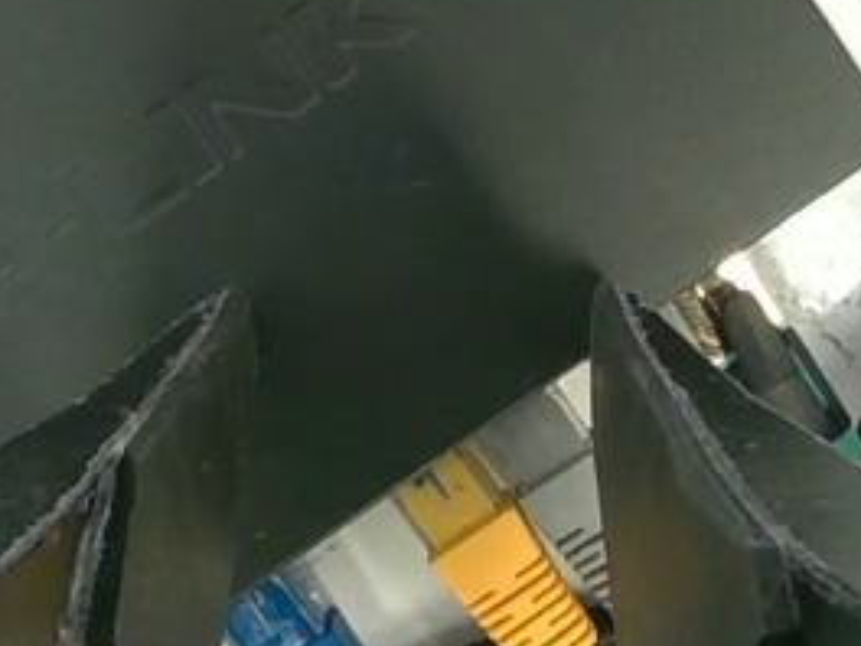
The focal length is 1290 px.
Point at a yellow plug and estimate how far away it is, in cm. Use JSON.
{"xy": [494, 559], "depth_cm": 15.9}
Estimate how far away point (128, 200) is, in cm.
15.3
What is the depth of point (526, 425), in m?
0.177
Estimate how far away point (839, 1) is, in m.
0.177
